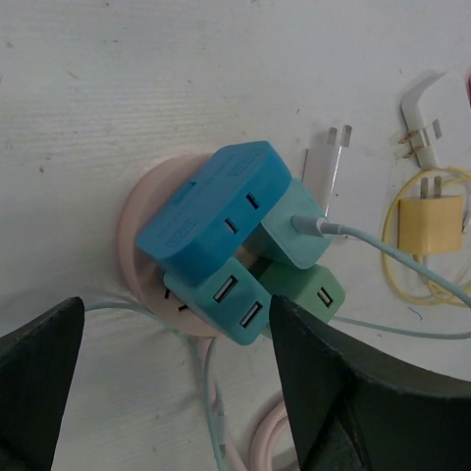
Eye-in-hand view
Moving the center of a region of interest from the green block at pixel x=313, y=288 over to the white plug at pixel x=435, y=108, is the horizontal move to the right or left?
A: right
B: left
A
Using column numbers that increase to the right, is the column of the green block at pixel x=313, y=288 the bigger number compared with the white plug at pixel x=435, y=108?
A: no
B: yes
A
